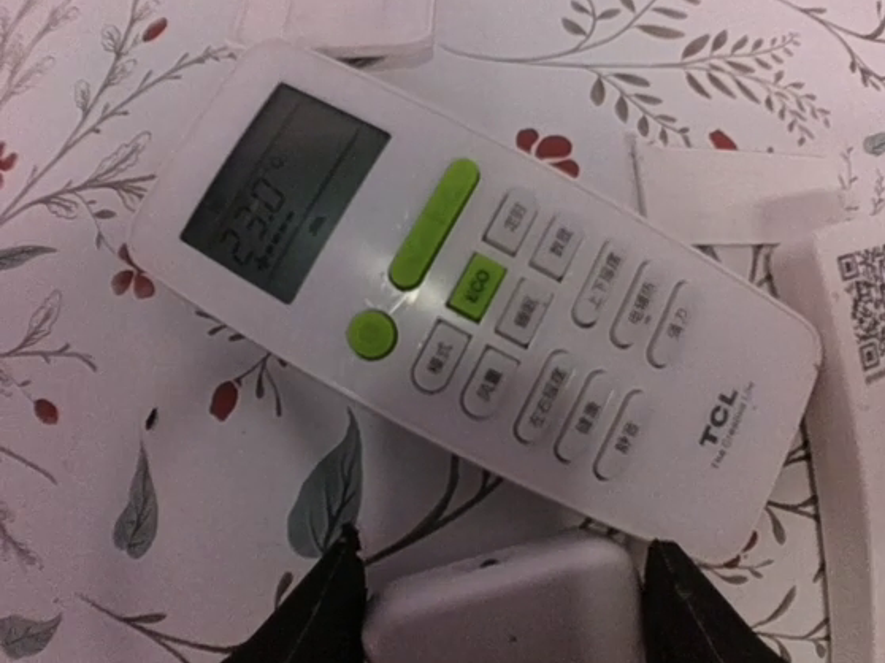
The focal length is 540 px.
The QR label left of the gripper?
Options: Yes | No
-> No
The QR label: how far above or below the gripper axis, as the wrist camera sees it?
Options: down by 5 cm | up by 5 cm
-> up by 5 cm
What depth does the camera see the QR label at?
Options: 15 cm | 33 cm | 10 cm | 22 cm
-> 10 cm
